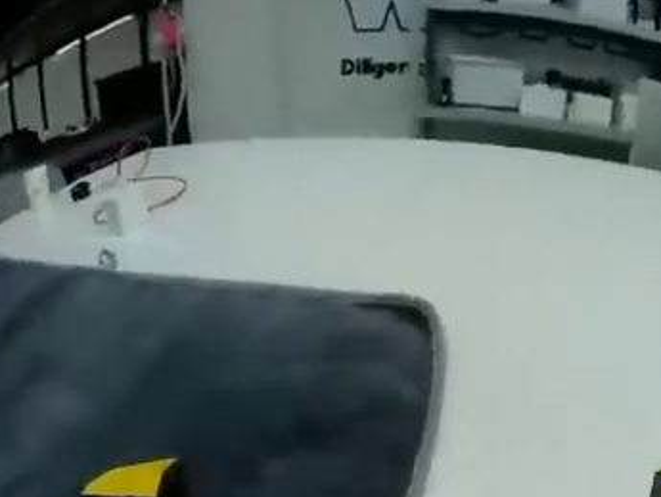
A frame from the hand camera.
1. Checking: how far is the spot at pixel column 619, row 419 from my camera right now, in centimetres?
It's 15.8 cm away.
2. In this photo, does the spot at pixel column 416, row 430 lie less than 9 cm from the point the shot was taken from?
no
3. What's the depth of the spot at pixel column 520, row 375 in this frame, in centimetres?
Approximately 19.0 cm.
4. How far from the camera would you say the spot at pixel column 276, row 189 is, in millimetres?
439 mm or so.
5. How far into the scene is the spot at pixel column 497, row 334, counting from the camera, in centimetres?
The depth is 22.6 cm.
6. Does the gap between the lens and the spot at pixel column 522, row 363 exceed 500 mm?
no
